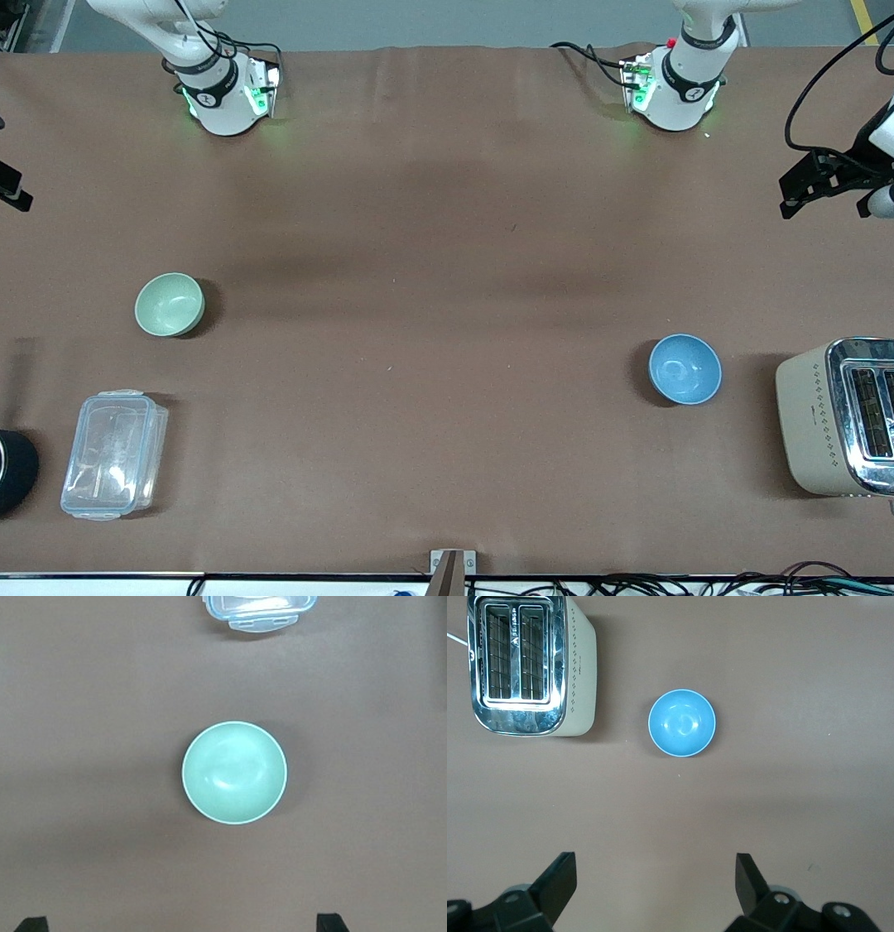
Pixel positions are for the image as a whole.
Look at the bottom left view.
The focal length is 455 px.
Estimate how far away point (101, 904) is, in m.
0.67
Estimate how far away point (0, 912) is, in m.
0.67
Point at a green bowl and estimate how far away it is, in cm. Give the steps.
Pixel: (235, 773)
Edge pixels: (182, 772), (287, 772)
Size in pixels = 287 − 182 = 105 px
True size ≈ 13.9 cm
Depth = focal length × true size / size in pixels = 455 × 13.9 / 105 = 60.2 cm
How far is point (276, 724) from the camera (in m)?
0.62
